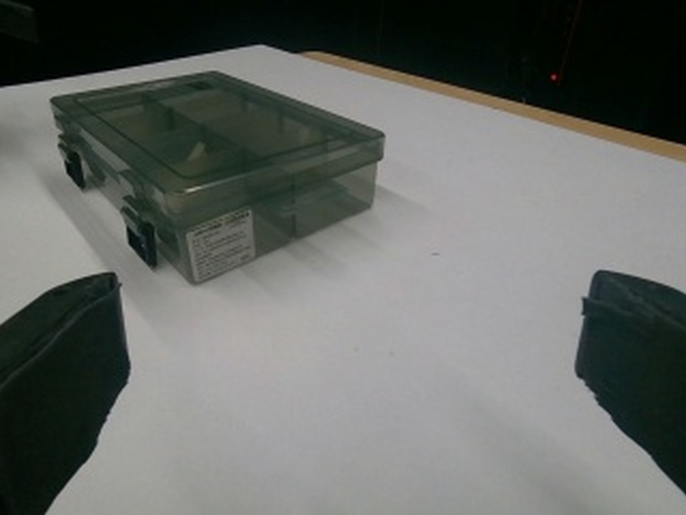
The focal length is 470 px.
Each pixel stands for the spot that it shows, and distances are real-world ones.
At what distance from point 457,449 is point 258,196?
0.14 m

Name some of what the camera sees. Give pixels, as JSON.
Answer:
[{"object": "box", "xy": [215, 162]}]

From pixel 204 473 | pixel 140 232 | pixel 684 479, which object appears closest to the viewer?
pixel 684 479

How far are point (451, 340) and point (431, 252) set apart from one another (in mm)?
66

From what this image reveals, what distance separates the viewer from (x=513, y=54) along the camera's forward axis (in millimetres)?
1618

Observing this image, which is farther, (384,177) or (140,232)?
(384,177)

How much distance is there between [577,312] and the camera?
0.720 feet

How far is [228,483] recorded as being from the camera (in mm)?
144

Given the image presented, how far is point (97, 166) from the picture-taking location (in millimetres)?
269

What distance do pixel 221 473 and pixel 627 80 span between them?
174.8 cm

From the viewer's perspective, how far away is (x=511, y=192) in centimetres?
31.5

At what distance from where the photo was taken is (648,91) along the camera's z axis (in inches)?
56.15

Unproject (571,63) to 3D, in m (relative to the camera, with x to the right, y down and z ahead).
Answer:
(0.829, -0.708, 1.755)

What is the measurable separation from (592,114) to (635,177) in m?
1.55

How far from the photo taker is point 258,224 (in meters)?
0.23

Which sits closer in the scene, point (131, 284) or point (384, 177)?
point (131, 284)

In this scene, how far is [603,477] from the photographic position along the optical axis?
15.5 cm

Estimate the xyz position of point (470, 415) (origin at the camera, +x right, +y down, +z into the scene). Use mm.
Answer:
(46, 57, 171)
